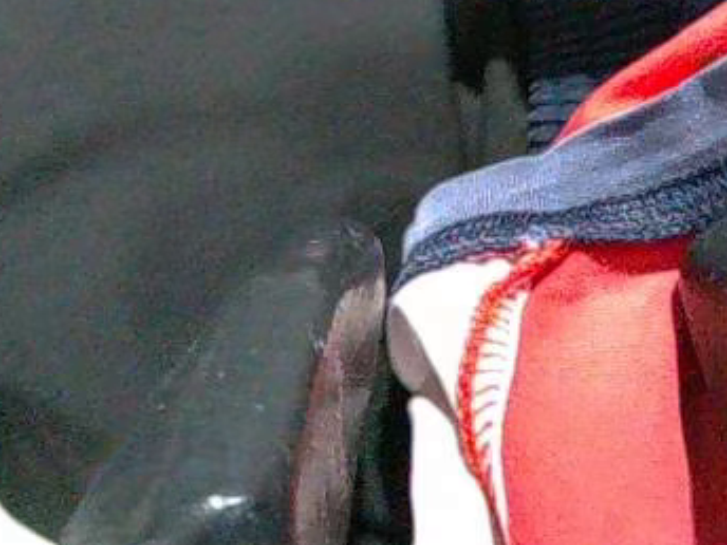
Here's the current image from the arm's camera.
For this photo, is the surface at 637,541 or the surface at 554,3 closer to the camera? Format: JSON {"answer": "surface at 637,541"}
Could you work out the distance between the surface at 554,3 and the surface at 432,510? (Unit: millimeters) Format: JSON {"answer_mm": 109}
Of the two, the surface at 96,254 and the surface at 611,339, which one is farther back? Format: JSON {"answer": "surface at 96,254"}
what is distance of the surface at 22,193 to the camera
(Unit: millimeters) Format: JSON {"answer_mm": 150}
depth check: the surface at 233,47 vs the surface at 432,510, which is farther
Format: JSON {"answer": "surface at 233,47"}
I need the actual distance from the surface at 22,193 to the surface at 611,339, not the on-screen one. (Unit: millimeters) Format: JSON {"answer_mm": 100}
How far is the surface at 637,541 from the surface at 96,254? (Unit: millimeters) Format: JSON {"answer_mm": 96}
